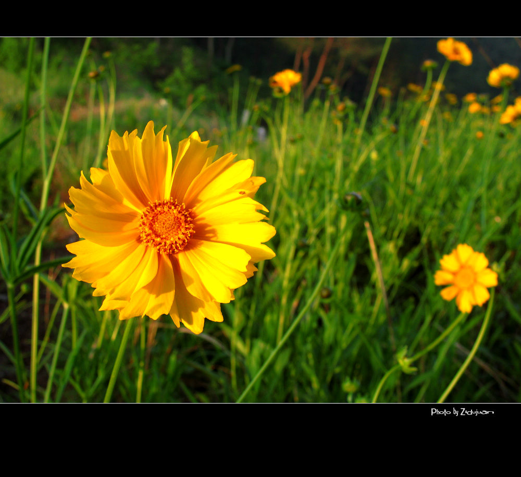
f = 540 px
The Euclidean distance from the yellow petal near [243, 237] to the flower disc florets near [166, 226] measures 2.2cm.
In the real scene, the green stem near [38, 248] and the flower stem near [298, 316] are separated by 10.7cm, point to point.
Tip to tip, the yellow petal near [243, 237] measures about 2.3cm.
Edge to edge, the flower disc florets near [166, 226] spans 1.6cm.
